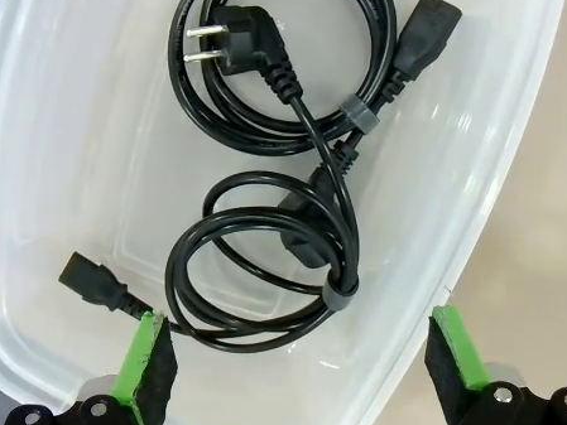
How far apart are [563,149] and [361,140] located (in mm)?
146

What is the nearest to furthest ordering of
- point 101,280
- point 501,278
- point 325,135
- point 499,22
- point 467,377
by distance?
point 467,377 < point 499,22 < point 325,135 < point 101,280 < point 501,278

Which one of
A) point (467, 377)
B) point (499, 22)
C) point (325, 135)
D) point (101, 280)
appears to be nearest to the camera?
point (467, 377)

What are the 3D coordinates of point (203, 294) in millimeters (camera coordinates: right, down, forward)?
(-53, 55, 299)

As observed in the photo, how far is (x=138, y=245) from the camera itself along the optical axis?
289 millimetres

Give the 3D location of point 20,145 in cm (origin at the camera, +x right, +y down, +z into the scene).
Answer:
(-12.9, -3.2, 19.8)

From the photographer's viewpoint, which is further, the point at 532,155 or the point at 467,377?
the point at 532,155

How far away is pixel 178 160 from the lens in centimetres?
27.4

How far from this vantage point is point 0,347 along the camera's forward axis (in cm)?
21.0

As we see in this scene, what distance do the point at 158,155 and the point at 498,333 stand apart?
0.273m

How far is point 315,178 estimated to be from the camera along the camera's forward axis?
241 millimetres

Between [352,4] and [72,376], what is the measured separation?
0.267 metres

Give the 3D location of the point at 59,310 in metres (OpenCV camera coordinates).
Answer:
(-0.144, 0.063, 0.266)

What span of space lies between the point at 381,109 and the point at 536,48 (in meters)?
0.117

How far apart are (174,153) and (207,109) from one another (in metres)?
0.046

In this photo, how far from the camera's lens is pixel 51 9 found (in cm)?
17.8

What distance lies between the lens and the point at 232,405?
0.861 feet

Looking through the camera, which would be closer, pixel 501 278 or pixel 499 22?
pixel 499 22

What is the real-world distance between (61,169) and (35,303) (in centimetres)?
8.3

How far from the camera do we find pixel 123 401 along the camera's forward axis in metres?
0.098

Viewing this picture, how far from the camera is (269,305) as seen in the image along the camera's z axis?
299 millimetres

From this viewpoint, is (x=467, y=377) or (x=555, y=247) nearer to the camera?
(x=467, y=377)

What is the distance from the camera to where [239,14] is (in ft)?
0.701
